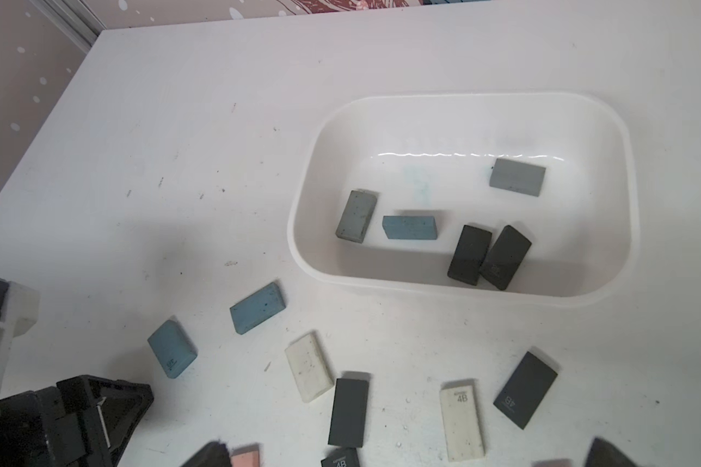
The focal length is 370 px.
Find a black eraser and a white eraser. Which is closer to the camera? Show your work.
Black eraser: pixel (517, 401), depth ≈ 25.9 cm
White eraser: pixel (314, 383), depth ≈ 28.9 cm
Depths: 25.9 < 28.9
Answer: black eraser
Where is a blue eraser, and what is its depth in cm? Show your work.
Location: (263, 303)
Edge pixels: (233, 322), (281, 293)
Size in the image = √((281 - 233)² + (322 - 293)²) = 56 px
Real size ≈ 4.7 cm
Distance = focal length · real size / size in the image = 370 · 4.7 / 56 = 31.1 cm
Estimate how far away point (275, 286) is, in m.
0.331
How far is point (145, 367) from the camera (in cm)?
33.3
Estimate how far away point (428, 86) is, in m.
0.405
